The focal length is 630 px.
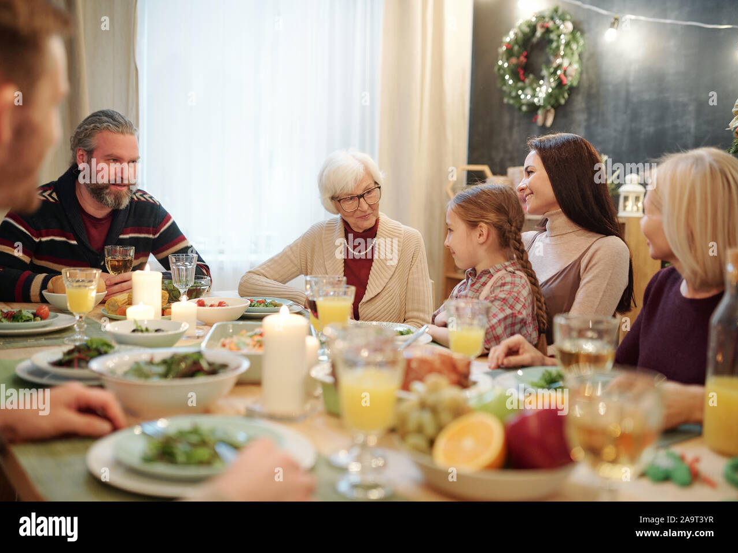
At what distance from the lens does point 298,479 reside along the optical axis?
0.84 metres

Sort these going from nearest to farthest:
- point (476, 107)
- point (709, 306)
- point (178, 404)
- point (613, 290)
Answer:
point (178, 404)
point (709, 306)
point (613, 290)
point (476, 107)

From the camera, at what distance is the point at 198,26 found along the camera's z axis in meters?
4.46

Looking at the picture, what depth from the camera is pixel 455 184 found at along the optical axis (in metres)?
5.39

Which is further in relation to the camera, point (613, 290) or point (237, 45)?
point (237, 45)

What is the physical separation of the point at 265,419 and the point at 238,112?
381 centimetres

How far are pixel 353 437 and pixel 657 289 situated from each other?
1.10 meters

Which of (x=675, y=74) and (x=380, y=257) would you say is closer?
(x=380, y=257)

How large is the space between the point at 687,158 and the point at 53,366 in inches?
61.0

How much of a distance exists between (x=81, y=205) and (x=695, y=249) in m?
2.69

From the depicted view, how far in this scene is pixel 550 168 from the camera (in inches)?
105

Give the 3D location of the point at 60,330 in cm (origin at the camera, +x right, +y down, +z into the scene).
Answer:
(-99, 17, 203)

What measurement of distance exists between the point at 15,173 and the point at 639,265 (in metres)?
3.54

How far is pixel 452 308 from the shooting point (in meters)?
1.56

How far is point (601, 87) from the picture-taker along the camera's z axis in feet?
14.6

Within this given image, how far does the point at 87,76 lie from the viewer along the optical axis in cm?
409

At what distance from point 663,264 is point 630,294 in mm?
1442

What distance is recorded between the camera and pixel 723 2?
3718 mm

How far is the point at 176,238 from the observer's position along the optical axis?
10.5 ft

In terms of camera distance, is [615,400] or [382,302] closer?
[615,400]

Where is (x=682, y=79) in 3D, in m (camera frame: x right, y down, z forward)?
(1.95, -1.23, 3.95)

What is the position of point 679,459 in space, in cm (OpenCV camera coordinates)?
(48, 28, 99)

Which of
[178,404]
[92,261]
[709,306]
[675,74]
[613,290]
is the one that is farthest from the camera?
[675,74]
